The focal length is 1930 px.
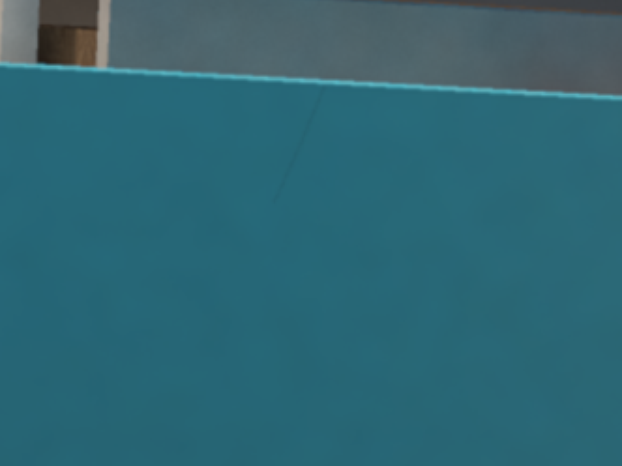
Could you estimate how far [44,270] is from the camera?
332 mm

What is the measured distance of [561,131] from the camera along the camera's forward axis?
12.92 inches

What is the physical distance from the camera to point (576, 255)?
330 mm

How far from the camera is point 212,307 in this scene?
0.332 metres

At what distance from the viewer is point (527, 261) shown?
1.084ft

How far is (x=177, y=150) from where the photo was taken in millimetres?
329
